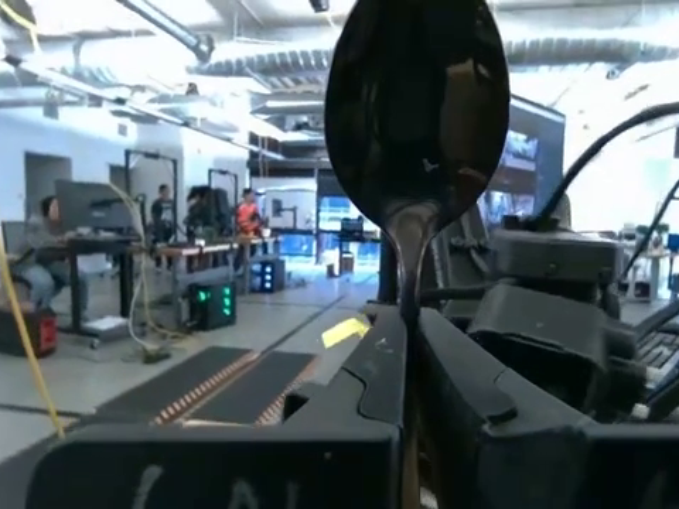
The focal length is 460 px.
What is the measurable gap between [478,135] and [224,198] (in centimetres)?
564.2

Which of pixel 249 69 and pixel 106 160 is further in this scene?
pixel 106 160

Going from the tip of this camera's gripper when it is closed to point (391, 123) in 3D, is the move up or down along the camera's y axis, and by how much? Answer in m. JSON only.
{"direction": "up", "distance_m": 0.050}

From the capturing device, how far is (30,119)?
5468 mm

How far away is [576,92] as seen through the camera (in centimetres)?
436.0

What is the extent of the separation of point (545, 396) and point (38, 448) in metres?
2.869

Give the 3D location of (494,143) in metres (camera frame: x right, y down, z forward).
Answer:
(0.036, -0.026, 0.104)

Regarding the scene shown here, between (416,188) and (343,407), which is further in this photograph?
(416,188)

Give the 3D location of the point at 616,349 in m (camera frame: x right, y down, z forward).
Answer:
(0.103, 0.036, 0.164)

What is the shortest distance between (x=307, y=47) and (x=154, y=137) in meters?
2.578

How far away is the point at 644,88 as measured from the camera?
166.49 inches

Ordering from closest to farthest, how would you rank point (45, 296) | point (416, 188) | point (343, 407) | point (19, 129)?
point (343, 407) < point (416, 188) < point (45, 296) < point (19, 129)

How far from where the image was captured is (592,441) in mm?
35

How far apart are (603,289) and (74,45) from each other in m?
5.441

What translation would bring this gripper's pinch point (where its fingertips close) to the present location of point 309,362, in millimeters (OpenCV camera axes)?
(-256, 848, 3582)

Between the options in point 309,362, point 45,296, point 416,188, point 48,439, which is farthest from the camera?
point 45,296

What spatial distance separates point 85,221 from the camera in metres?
4.267

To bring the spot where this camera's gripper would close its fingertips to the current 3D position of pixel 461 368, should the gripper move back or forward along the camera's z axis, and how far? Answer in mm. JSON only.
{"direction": "back", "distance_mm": 34}

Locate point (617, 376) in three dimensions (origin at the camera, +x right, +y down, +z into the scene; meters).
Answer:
(0.099, 0.044, 0.156)

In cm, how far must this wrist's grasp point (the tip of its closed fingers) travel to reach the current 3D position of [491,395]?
4.4

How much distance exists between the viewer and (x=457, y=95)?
4.04 inches

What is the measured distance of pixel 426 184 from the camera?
4.20 inches

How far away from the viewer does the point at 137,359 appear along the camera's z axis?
3.743 metres

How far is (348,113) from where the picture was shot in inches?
4.19

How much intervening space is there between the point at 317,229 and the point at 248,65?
2.162 m

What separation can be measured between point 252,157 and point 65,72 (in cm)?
217.5

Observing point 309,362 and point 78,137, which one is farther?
point 78,137
